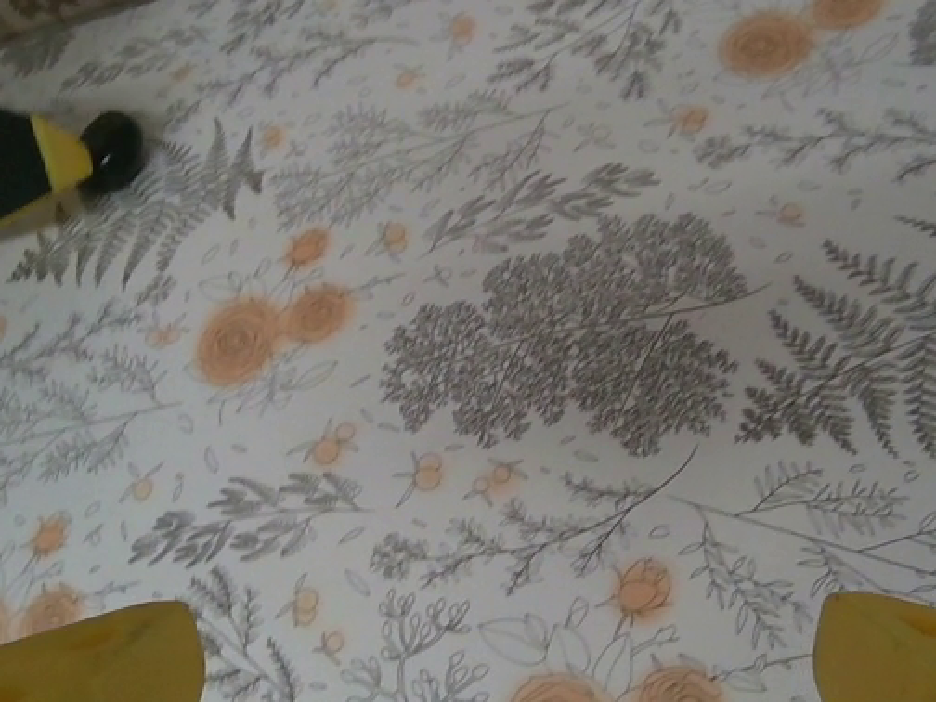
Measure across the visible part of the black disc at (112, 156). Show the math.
True size: about 4.3 cm
Edge pixels: (111, 192), (114, 113)
Size in pixels = sqrt((114 - 111)^2 + (192 - 113)^2) = 79 px
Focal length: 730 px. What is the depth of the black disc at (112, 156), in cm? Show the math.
Depth = focal length * true size / size in pixels = 730 * 4.3 / 79 = 39.7 cm
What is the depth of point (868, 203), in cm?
29.0
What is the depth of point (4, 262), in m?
0.406
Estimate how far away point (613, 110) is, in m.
0.341
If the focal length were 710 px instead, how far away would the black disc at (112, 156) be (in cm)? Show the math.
Depth = focal length * true size / size in pixels = 710 * 4.3 / 79 = 38.6 cm
